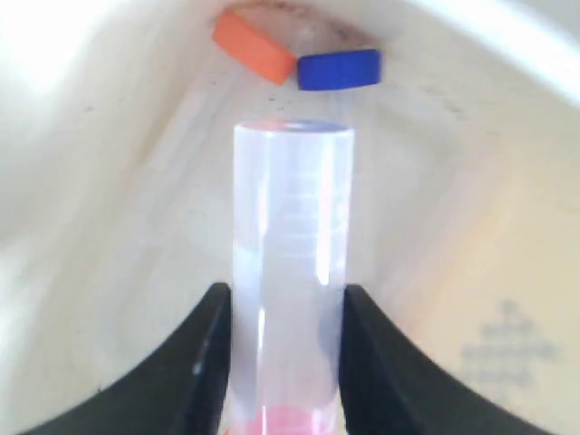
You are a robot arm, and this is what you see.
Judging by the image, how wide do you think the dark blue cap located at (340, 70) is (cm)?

About 1.4cm

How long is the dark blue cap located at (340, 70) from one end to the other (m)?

About 0.034m

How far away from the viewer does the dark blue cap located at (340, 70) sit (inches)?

About 6.8in

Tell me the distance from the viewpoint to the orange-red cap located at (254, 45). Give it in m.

About 0.167m

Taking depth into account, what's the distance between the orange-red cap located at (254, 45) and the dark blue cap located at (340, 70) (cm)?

About 3.4cm

